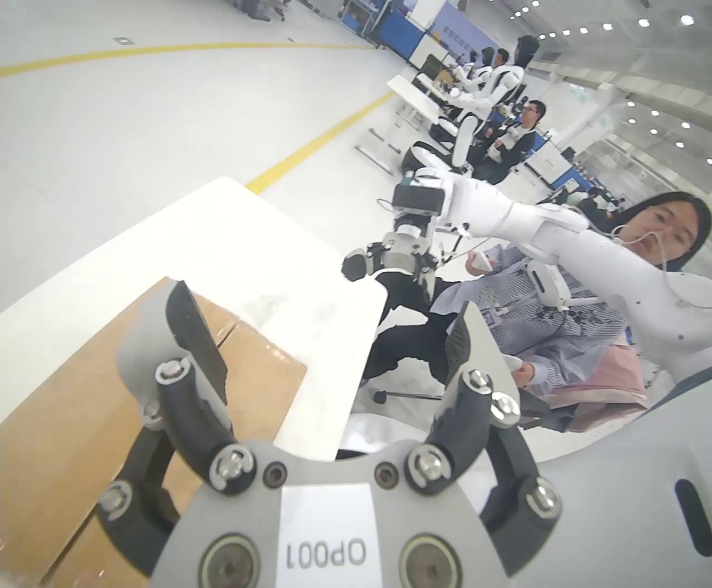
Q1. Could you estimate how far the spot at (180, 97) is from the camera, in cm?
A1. 186 cm

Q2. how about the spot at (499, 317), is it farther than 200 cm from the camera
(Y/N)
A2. N

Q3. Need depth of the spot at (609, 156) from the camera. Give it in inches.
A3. 197 in

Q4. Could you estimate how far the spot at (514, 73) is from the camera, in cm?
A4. 217 cm

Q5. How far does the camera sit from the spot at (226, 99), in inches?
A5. 85 in

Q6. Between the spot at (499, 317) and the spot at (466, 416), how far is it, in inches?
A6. 36 in

